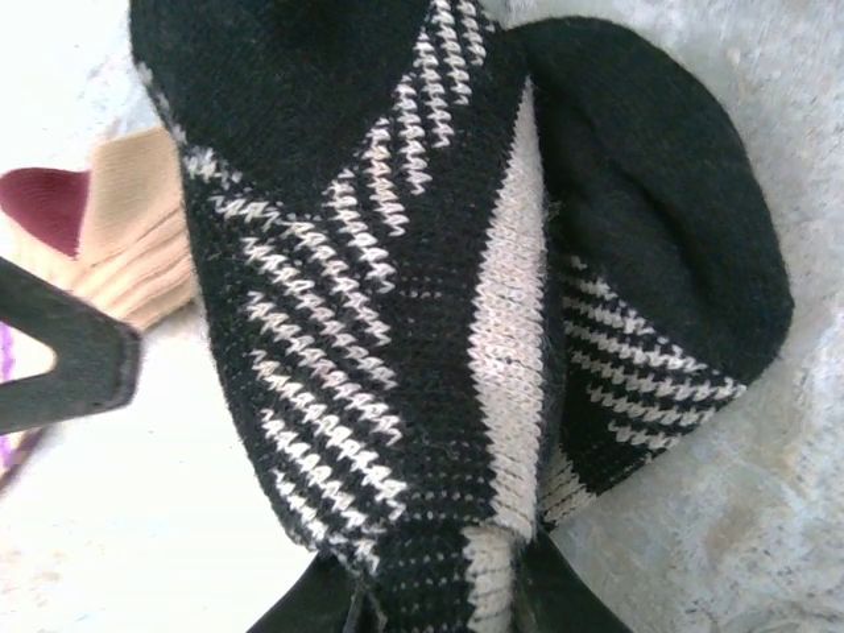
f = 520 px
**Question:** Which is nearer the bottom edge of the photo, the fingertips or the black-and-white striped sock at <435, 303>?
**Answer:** The fingertips

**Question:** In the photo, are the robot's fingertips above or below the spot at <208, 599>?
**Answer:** Above

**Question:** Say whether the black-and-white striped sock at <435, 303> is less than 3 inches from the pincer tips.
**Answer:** Yes

